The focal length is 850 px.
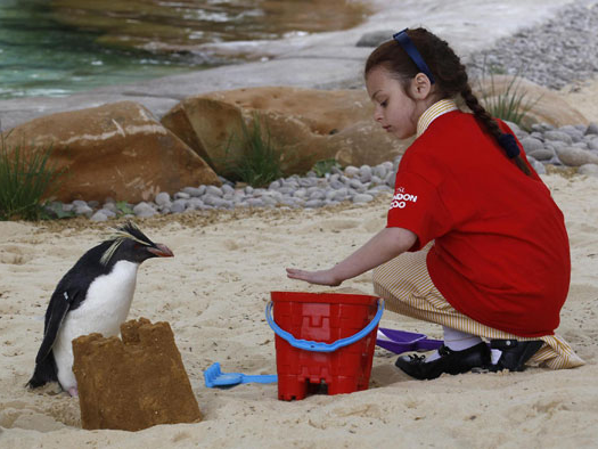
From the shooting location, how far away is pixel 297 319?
9.00 ft

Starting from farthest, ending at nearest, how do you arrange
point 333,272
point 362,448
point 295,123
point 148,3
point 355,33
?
1. point 148,3
2. point 355,33
3. point 295,123
4. point 333,272
5. point 362,448

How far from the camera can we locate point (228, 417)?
2505 mm

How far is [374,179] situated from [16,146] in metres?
2.61

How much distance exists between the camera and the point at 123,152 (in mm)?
6299

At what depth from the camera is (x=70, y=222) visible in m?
5.78

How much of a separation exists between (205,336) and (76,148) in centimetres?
288

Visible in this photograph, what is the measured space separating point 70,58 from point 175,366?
1195 cm

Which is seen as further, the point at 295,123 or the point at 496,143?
the point at 295,123

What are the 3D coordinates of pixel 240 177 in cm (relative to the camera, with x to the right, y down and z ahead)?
(-48, -39, 698)

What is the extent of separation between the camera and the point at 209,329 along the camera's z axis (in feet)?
12.3

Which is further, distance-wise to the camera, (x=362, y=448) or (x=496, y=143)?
(x=496, y=143)

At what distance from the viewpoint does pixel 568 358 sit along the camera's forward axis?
9.27ft

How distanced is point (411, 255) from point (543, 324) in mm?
525

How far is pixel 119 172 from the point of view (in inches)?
248

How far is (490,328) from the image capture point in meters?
2.87

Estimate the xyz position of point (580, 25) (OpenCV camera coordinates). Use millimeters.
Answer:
(4929, -3483, 14789)

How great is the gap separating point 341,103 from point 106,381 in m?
5.40

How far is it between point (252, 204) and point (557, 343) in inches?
142

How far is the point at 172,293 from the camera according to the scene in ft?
14.2

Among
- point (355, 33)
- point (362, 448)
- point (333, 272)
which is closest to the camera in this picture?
point (362, 448)

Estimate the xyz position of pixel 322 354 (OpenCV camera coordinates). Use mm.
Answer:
(78, 426, 2759)

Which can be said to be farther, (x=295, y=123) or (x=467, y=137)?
(x=295, y=123)
